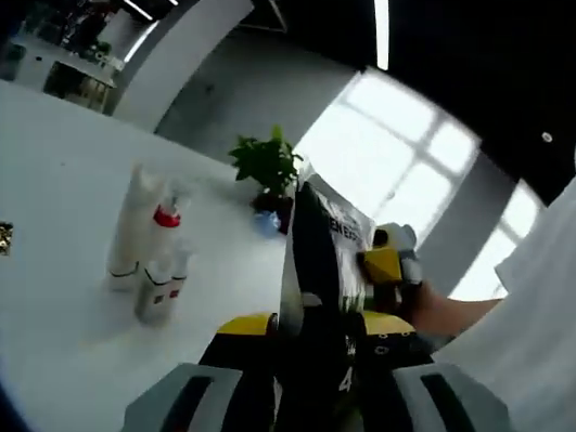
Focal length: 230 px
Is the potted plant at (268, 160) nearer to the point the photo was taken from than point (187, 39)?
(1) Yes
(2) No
(1) Yes
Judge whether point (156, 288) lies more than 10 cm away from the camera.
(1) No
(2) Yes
(2) Yes
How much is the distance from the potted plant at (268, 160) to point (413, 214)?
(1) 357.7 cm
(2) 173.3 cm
(2) 173.3 cm
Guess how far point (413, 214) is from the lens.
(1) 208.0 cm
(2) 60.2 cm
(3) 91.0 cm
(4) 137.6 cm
(1) 208.0 cm
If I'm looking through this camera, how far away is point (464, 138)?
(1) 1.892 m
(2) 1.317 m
(1) 1.892 m
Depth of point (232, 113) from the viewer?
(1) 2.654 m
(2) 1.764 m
(1) 2.654 m
